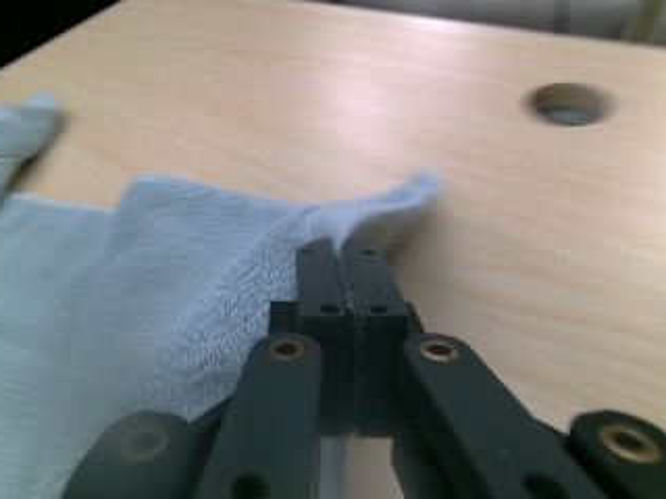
Seen from the camera, the spot at (x=103, y=306) lies at a depth of 241 mm.
In this image, the depth of the spot at (x=242, y=159) is roughly 315 mm.
From the spot at (x=103, y=306) to the spot at (x=215, y=238) it is 73 mm.
Going straight from the spot at (x=598, y=308) to the spot at (x=554, y=96) covers 166 mm.
The scene depth at the spot at (x=554, y=96) is 314 mm.
